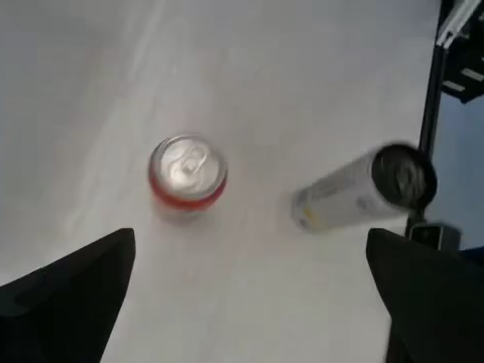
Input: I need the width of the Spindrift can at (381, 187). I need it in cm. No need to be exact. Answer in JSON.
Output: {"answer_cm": 5}
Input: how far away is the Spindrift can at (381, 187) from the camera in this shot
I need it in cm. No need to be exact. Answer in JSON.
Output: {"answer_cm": 24}
